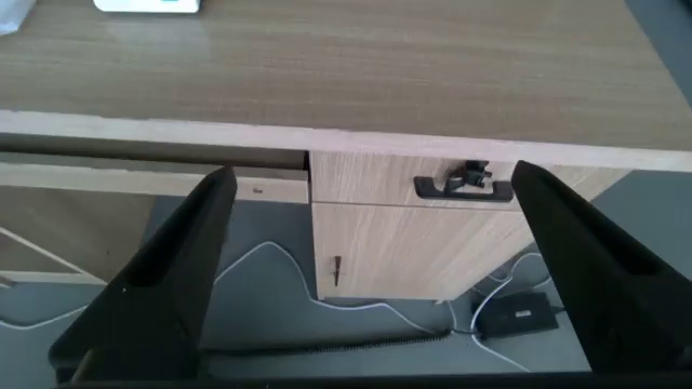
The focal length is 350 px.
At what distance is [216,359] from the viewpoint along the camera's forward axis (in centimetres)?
75.9

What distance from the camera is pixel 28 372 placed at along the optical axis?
69.8cm

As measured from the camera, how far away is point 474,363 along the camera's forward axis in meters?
0.829
